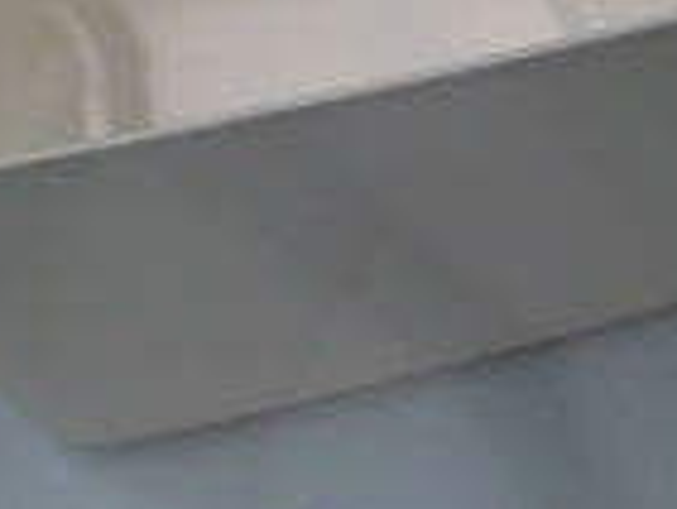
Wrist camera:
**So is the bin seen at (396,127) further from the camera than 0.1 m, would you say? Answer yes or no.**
Yes

